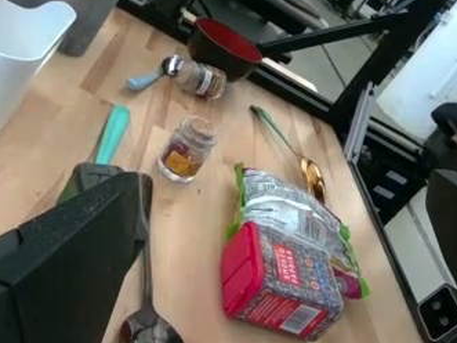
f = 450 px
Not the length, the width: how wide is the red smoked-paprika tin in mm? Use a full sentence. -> To grasp the red smoked-paprika tin, the gripper must open about 98 mm.
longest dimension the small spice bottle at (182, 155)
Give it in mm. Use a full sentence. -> The length of the small spice bottle at (182, 155) is about 67 mm.
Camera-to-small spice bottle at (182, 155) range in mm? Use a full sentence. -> The small spice bottle at (182, 155) appears at a camera distance of 422 mm.
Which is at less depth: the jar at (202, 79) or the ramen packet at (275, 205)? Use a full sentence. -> Between the jar at (202, 79) and the ramen packet at (275, 205), the one more in the foreground is the ramen packet.
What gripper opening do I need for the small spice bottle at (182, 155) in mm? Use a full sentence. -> The real-world width of the small spice bottle at (182, 155) is close to 38 mm.
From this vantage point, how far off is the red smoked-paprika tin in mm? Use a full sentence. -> The red smoked-paprika tin lies at roughly 321 mm from the camera.
